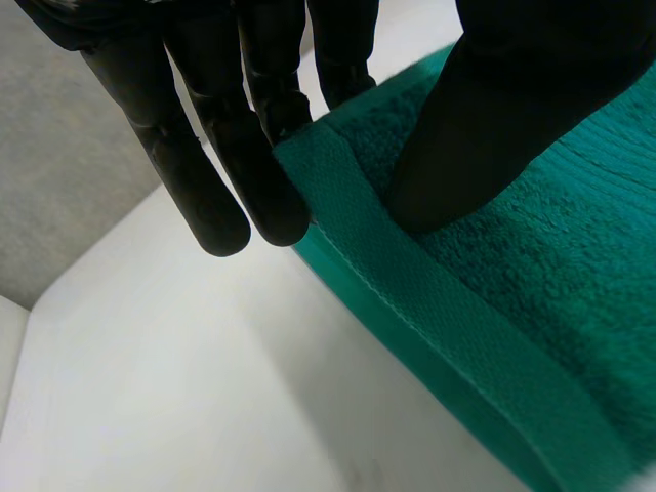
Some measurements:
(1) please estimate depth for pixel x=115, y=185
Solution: Estimated at 23.5 inches.
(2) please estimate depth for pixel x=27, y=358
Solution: Estimated at 18.6 inches.
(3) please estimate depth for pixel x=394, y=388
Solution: Estimated at 8.1 inches.
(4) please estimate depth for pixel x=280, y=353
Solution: Estimated at 10.3 inches.
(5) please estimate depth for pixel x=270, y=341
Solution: Estimated at 10.7 inches.
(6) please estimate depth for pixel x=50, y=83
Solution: Estimated at 20.4 inches.
